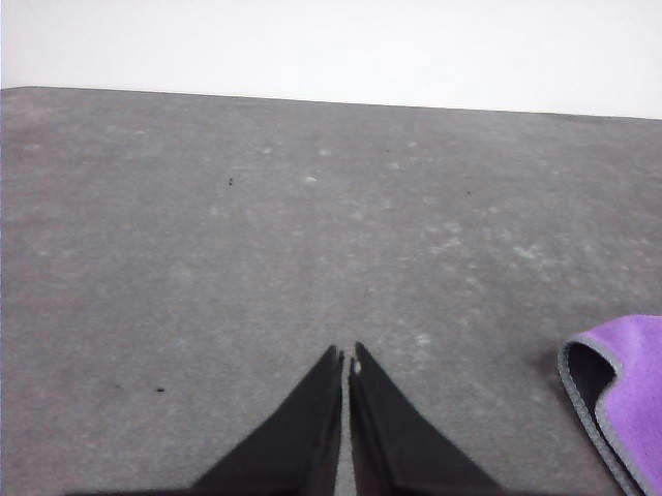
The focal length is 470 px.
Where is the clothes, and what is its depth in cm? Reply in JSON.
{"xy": [621, 398], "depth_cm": 24.0}
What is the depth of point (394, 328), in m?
0.302
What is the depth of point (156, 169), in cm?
46.7
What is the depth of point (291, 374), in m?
0.264
